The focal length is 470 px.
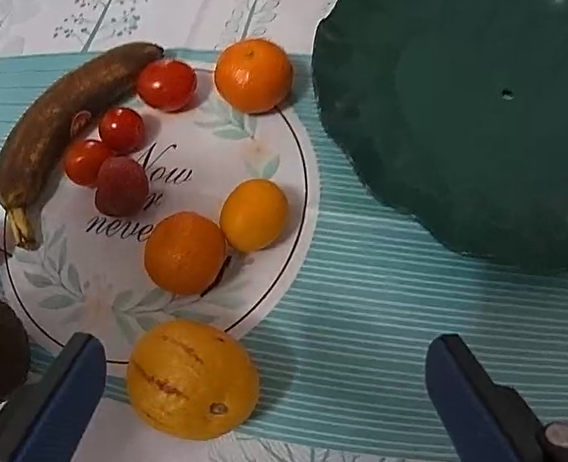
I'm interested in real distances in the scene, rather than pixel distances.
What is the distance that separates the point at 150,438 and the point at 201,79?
0.218 metres

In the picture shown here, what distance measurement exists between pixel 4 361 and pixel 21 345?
14 mm

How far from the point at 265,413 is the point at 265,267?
0.238 feet

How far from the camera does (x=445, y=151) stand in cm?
24.1

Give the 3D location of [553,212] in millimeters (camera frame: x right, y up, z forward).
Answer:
(143, 9, 217)

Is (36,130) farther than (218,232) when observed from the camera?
Yes

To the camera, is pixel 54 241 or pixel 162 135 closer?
pixel 54 241

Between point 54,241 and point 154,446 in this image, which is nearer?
point 154,446

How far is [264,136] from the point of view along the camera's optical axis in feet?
0.870

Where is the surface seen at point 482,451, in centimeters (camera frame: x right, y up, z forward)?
(4.2, -4.6, 8.3)

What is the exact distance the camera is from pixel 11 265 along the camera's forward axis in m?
0.247

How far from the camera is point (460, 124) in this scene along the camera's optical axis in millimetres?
246

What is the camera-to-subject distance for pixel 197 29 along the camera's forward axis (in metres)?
0.308

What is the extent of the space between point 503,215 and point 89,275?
8.80 inches

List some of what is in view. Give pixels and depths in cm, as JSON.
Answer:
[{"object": "yellow-orange fruit", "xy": [192, 381], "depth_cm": 16.4}, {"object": "brown banana", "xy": [60, 123], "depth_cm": 25.6}, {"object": "white printed plate", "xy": [265, 267], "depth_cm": 23.4}, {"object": "empty dark green plate", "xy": [492, 115], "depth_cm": 24.6}]

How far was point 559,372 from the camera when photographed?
19.5 cm

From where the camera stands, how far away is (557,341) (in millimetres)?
202

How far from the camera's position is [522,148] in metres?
0.236
